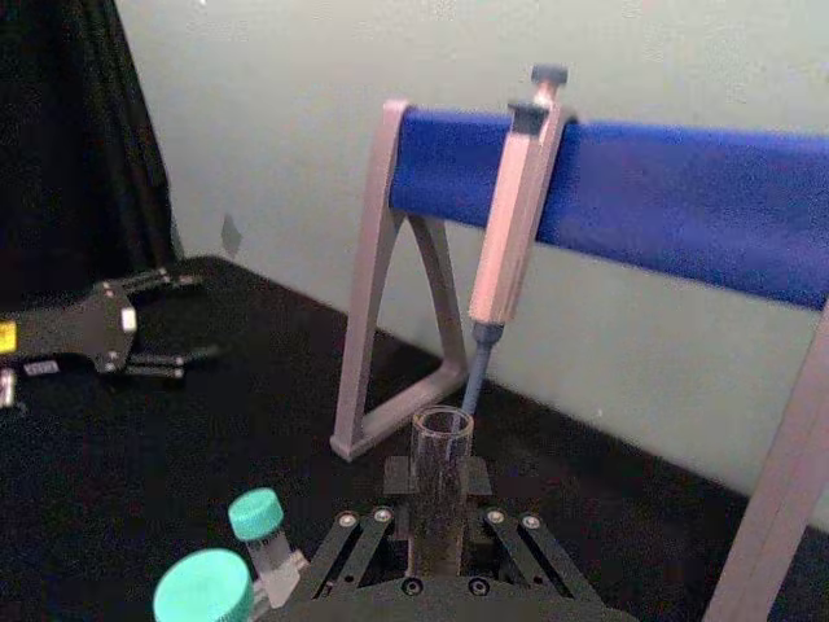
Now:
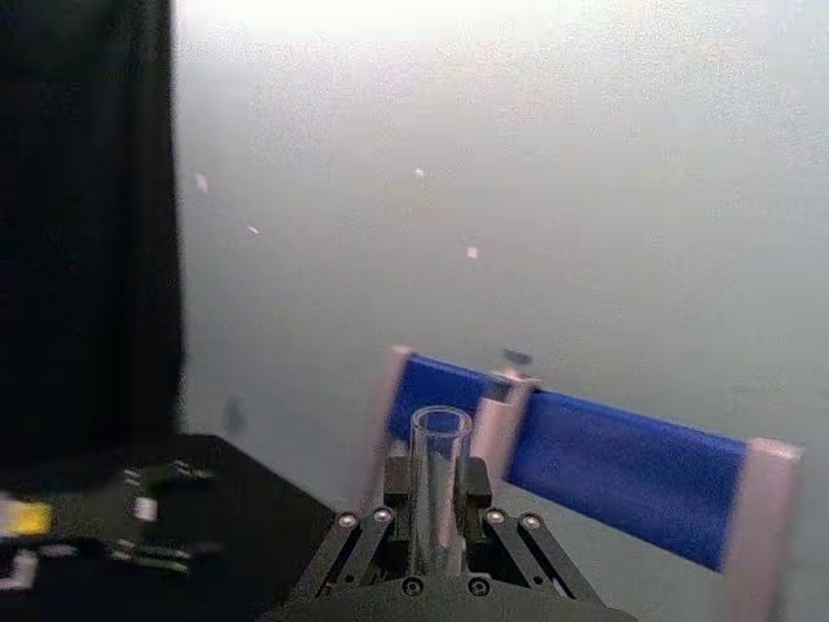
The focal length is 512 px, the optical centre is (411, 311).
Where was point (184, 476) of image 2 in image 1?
[169, 283]
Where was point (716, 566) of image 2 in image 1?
[819, 306]
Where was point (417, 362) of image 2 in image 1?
[418, 119]
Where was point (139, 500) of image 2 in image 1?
[121, 312]
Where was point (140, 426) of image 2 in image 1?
[139, 258]
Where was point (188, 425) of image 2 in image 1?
[187, 250]
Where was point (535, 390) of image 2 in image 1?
[572, 120]
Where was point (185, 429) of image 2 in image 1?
[185, 254]
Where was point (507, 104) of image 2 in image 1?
out of view
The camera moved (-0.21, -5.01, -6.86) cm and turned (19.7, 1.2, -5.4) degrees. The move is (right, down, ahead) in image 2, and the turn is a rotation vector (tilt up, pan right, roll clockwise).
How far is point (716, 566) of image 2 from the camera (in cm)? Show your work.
Same point in image 1: (819, 306)
Lens distortion: small
Corrected for the turn = (819, 306) rotated by (-19.7, -1.2, 5.4) degrees = (820, 529)
Parallax in x = 820 - 716 = 104 px
Pixels from centre = 820 - 411 = 409 px
Depth = (focal length * move right - pixels from centre * move ahead) / parallax = (512 * (-0.21) - 409 * (-6.86)) / 104 = (-107.52 - (-2805.74)) / 104 = 2698.22 / 104 = 25.9 cm
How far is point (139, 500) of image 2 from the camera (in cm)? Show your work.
Same point in image 1: (121, 312)
Lens distortion: small
Corrected for the turn = (121, 312) rotated by (-19.7, -1.2, 5.4) degrees = (83, 466)
Parallax in x = 83 - 139 = -56 px
Pixels from centre = 83 - 411 = -328 px
Depth = (focal length * move right - pixels from centre * move ahead) / parallax = (512 * (-0.21) - (-328) * (-6.86)) / (-56) = (-107.52 - 2250.08) / (-56) = -2357.6 / (-56) = 42.1 cm
